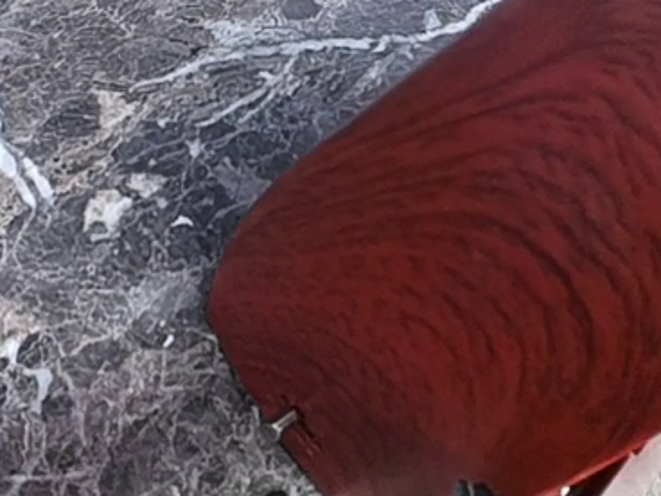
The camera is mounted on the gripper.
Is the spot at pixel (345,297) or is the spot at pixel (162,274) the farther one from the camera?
The spot at pixel (162,274), it's more distant.
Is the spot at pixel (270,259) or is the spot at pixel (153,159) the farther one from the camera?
The spot at pixel (153,159), it's more distant.
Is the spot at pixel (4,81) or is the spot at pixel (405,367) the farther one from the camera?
The spot at pixel (4,81), it's more distant.
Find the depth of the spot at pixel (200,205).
It's roughly 17.9 centimetres from the lens.
